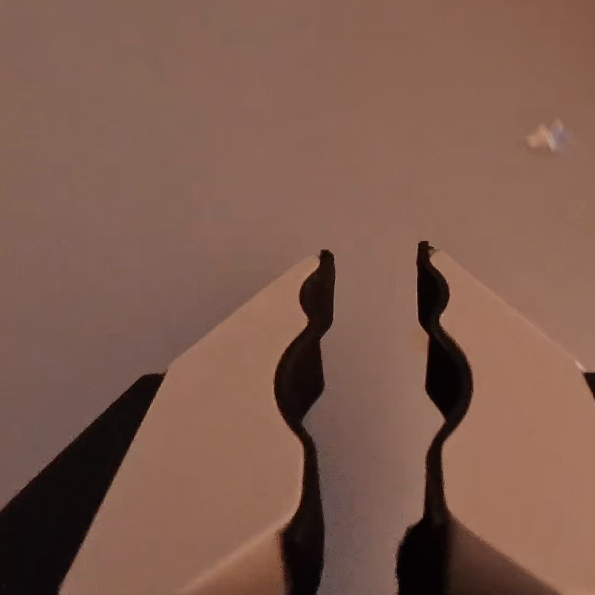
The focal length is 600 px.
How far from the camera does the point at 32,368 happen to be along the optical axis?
0.20 metres

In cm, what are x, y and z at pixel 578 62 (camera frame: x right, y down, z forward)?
(10.8, -8.9, 21.6)

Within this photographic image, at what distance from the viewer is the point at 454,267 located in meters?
0.12

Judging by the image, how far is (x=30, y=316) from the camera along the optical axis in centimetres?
20.5

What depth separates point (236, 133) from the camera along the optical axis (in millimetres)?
215

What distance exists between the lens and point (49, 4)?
0.740 ft

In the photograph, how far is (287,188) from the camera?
21.1 centimetres

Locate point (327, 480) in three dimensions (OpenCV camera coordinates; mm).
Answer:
(11, 60, 191)

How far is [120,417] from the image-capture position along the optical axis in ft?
0.29

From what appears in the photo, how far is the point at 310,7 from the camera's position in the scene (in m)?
0.22

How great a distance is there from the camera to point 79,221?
0.691ft
